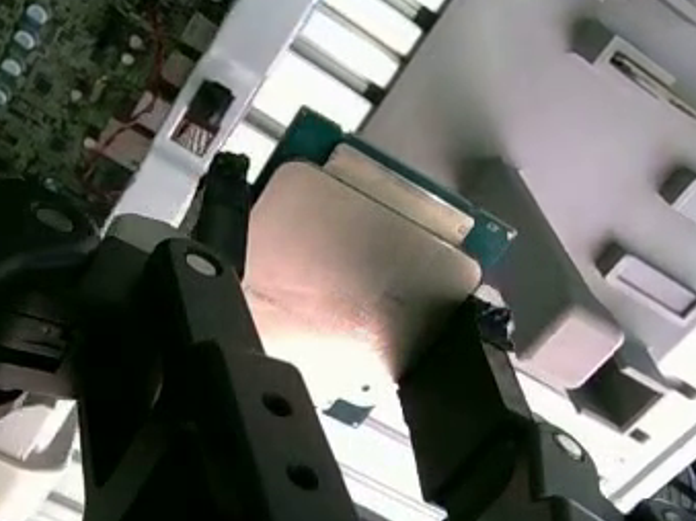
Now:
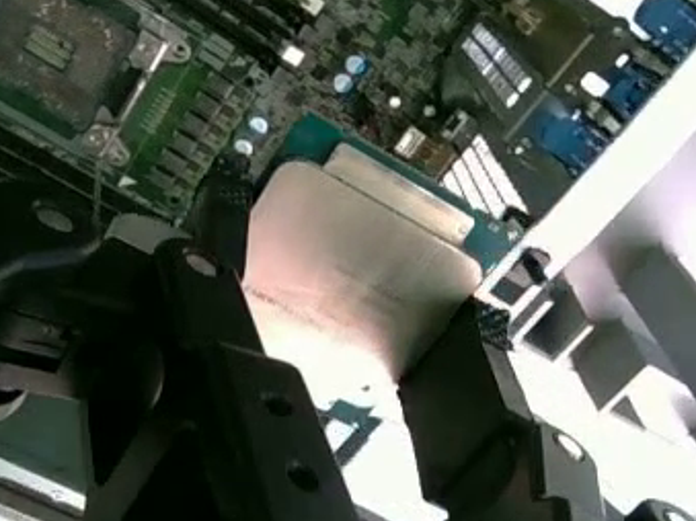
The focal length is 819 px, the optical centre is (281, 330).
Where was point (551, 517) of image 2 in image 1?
on the gripper
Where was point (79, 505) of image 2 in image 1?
out of view
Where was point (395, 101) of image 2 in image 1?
out of view
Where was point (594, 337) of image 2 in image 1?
hidden
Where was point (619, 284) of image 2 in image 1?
hidden
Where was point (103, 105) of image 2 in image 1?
out of view
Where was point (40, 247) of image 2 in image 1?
on the gripper
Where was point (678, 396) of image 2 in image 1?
hidden
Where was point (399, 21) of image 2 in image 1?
out of view
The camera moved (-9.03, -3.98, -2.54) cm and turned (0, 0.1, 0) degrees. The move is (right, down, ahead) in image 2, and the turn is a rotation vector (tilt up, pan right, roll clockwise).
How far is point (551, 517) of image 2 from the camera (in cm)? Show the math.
Same point in image 1: it moves with the camera, so can't triangulate
Depth by eye: about 9.7 cm
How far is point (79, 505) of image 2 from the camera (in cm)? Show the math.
Same point in image 1: out of view, so can't triangulate
Depth by eye: about 28.6 cm
